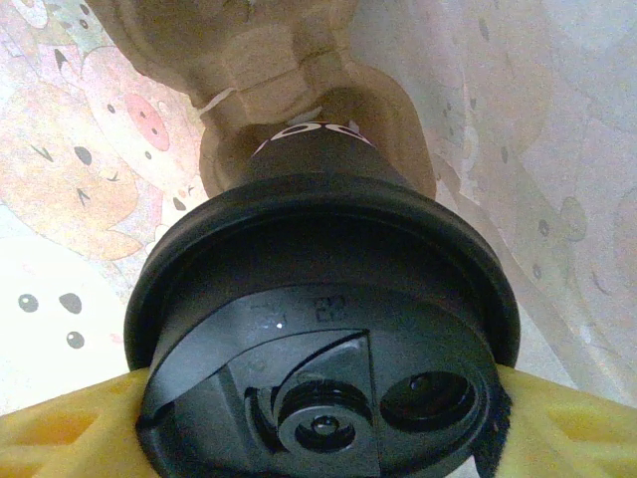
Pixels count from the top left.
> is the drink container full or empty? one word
Unknown
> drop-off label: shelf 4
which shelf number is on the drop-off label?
The label says shelf 4.
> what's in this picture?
Yellow gripper fingers hold a black lidded cup in front of a brown molded carrier, with cartoon animal faces printed on the surface around it.
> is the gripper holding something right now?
Yes, it is.
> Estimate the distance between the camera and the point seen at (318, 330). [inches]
2.4
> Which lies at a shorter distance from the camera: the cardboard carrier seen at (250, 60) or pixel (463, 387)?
pixel (463, 387)
